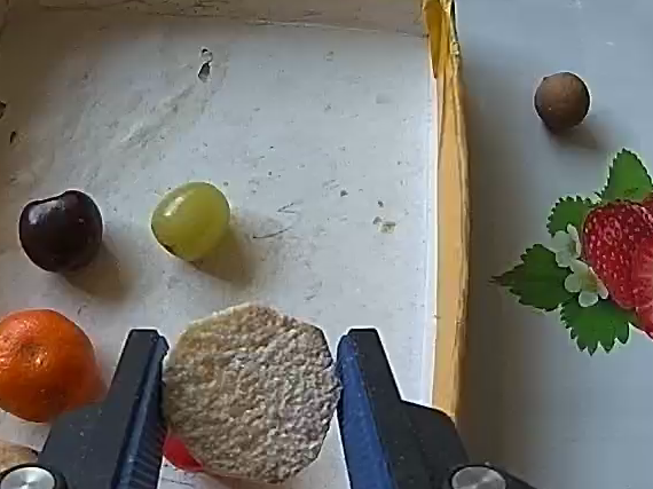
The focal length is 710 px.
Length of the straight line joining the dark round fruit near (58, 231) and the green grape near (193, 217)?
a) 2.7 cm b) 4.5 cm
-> b)
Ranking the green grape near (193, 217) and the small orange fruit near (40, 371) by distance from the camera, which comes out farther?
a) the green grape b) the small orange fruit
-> a)
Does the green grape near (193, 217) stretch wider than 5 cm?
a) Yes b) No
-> b)
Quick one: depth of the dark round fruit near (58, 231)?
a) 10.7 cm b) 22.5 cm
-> b)
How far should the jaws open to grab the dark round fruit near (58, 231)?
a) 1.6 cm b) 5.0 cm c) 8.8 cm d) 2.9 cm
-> d)
